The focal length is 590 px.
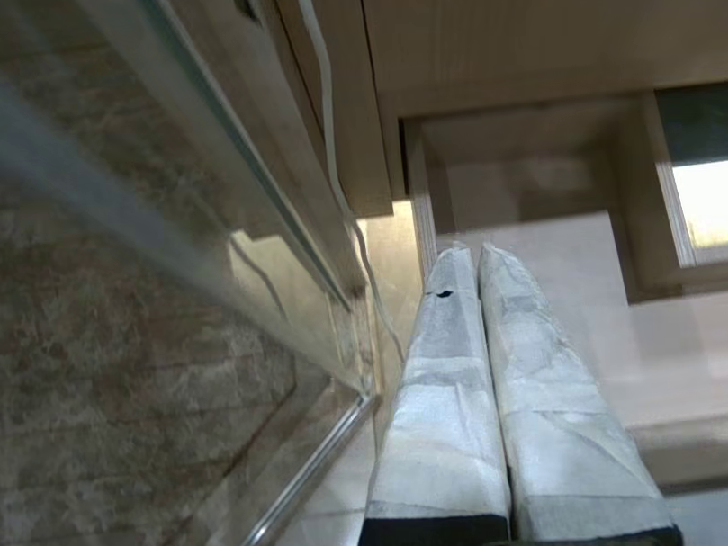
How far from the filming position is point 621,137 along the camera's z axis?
0.62 m

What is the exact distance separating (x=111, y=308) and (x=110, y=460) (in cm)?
21.2

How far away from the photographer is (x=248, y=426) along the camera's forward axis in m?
0.81

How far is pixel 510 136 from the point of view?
62.1 cm

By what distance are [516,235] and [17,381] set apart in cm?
69.9

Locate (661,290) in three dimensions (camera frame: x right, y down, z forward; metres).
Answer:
(0.329, 0.020, 0.629)

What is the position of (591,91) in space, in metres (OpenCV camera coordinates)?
(0.206, -0.167, 0.528)

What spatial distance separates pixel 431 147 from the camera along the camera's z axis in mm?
631

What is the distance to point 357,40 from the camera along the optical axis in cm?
41.8

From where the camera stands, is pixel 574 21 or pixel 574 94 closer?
pixel 574 21

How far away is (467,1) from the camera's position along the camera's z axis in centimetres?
39.2

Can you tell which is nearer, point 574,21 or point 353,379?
point 574,21

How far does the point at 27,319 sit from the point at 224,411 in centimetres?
31.3

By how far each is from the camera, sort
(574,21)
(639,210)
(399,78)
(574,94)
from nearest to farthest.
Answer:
(574,21)
(399,78)
(574,94)
(639,210)

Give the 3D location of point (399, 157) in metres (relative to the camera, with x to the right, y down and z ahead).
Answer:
(0.033, -0.116, 0.596)

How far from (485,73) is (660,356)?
0.36 meters

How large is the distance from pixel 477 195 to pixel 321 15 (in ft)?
1.09

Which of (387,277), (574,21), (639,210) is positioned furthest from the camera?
(387,277)

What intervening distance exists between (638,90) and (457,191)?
0.721 feet

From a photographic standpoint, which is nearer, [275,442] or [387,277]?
[275,442]

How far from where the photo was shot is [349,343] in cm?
78.3

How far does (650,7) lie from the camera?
1.358 ft

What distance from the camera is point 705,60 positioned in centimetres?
49.2
